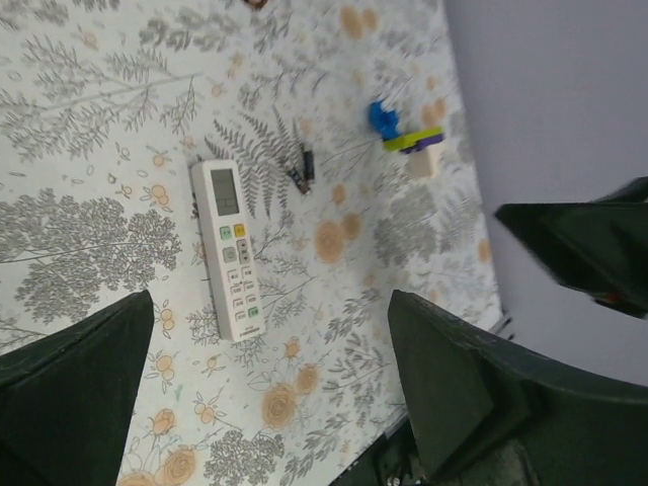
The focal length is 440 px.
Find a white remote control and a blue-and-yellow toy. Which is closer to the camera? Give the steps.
White remote control: pixel (221, 208), depth: about 35.4 cm
Blue-and-yellow toy: pixel (406, 144), depth: about 51.9 cm
Compare the depths: 35.4 < 51.9
Closer: white remote control
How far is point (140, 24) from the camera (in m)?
0.34
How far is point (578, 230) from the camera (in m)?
0.25
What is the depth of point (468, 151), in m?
0.69
